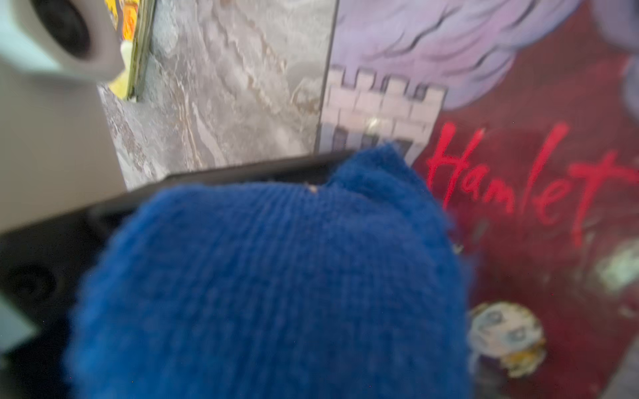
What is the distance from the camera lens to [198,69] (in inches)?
6.11

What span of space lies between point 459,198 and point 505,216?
1.3 centimetres

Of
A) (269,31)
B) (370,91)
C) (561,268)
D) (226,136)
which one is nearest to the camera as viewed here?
(561,268)

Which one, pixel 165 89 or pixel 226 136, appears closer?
pixel 226 136

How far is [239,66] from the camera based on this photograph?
0.434 ft

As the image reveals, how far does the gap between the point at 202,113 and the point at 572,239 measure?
0.630 feet

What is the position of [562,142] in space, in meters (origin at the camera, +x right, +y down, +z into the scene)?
(0.068, -0.014, 0.062)

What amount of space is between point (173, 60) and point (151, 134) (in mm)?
70

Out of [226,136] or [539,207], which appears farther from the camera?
[226,136]

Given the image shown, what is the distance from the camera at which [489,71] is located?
7.0 centimetres

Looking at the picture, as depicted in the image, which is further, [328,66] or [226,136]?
[226,136]

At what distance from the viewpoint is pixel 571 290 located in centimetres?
6.3

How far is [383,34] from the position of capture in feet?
0.28

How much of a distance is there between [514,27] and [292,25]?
8.8 cm

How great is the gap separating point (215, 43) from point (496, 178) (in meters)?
0.17

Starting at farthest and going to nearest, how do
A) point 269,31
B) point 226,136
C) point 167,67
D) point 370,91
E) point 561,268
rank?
point 167,67
point 226,136
point 269,31
point 370,91
point 561,268

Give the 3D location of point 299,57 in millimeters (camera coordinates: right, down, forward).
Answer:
(-10, -63, 108)

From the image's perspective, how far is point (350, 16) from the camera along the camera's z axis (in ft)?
0.30

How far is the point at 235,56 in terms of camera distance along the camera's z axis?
0.437ft

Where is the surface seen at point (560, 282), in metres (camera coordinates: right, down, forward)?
(0.069, 0.023, 0.064)

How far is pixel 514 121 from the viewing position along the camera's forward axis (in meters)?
0.07

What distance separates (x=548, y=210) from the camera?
2.53 inches
